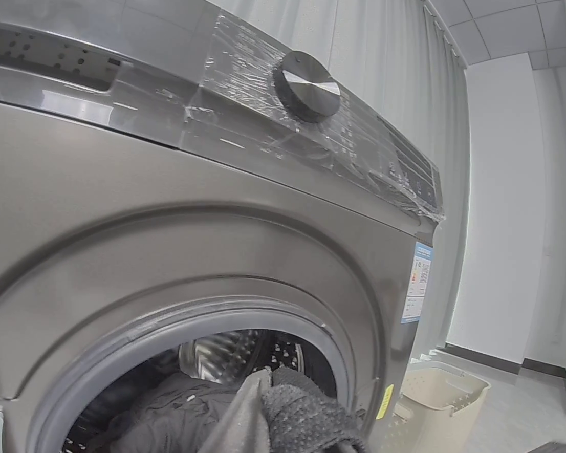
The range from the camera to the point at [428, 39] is 175 centimeters.
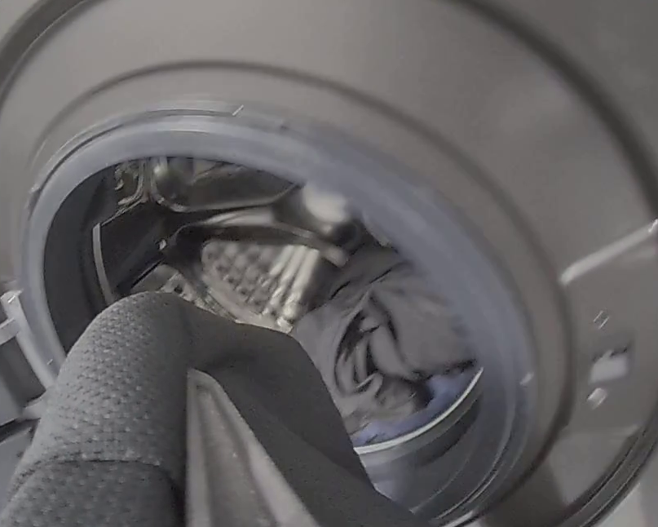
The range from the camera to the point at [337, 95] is 16 centimeters.
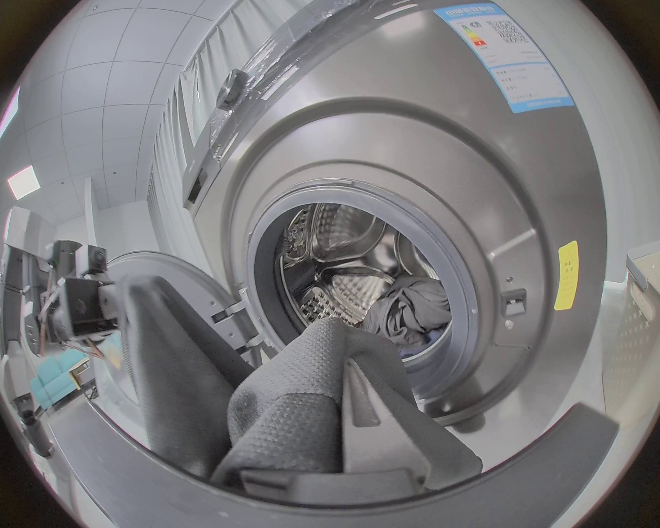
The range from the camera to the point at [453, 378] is 15 centimeters.
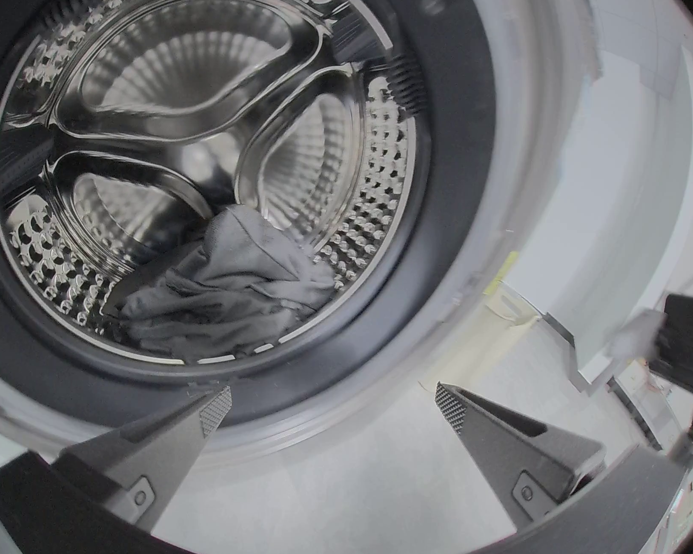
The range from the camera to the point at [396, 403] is 58 centimeters.
